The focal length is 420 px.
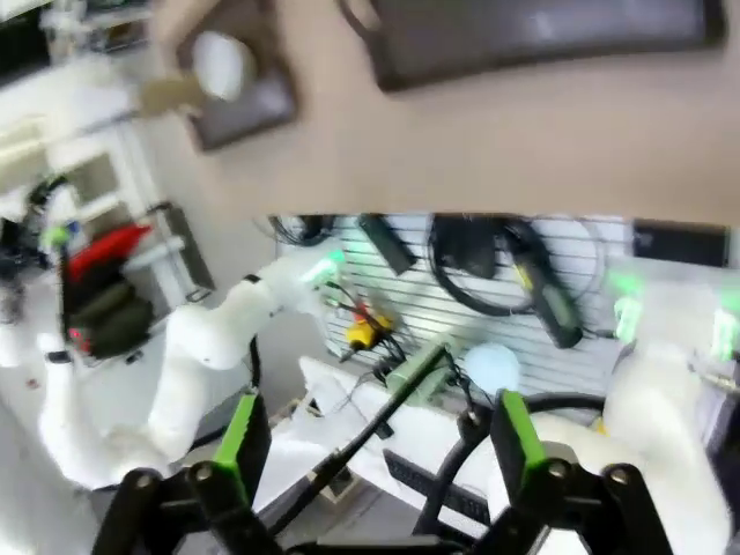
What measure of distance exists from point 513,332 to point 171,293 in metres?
4.257

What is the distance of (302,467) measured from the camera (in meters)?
0.955

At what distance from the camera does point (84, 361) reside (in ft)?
11.916

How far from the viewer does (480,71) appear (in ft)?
1.258

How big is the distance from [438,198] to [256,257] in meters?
2.717

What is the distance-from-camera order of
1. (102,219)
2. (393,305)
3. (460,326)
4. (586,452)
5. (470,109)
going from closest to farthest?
(586,452), (470,109), (460,326), (393,305), (102,219)

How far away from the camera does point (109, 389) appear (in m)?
3.826

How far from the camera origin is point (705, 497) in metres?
0.240

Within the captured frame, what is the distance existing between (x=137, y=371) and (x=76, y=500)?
164.9 centimetres

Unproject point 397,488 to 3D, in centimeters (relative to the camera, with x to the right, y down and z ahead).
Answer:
(7.4, 69.2, 132.8)

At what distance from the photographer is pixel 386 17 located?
428mm

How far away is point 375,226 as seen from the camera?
838 millimetres

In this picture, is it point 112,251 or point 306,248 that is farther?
point 112,251

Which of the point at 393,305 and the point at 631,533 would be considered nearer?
the point at 631,533

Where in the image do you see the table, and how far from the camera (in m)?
[520,139], 0.410 m

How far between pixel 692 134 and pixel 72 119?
4.406 meters

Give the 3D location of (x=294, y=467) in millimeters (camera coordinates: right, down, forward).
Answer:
(-204, 454, 976)

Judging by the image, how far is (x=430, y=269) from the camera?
78.8cm
